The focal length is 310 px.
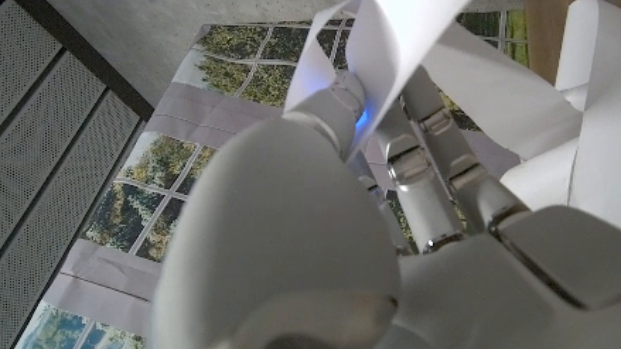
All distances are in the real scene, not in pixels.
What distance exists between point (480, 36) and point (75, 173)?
152.4cm

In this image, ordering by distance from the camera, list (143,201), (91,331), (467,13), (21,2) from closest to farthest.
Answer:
1. (91,331)
2. (143,201)
3. (467,13)
4. (21,2)

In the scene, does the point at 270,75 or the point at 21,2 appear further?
the point at 21,2

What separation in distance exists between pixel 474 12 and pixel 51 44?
4.703 ft

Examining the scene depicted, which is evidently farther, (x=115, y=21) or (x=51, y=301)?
(x=115, y=21)

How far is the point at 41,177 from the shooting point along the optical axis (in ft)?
4.23

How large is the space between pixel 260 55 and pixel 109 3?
2.169ft

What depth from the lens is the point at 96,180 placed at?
1473 millimetres

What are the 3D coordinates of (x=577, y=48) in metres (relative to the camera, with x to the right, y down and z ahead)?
(0.286, -0.124, 0.300)

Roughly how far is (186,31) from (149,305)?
92.0 cm

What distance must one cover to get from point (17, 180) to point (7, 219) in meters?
0.12

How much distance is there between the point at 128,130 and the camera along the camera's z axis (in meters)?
1.59

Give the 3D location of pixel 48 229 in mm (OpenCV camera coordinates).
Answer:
(-956, 190, 1320)

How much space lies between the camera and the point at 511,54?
0.65 m

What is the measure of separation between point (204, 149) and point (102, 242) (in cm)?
23.1

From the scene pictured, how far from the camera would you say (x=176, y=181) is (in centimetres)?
66.2

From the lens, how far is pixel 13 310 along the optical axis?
123.9 centimetres

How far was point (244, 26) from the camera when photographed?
93.6 cm

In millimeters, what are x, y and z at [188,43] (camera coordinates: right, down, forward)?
(-429, -438, 1219)

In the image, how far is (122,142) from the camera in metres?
1.57

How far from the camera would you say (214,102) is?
2.570 feet

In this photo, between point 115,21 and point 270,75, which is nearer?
point 270,75

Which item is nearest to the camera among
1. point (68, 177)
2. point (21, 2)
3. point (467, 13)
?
point (467, 13)
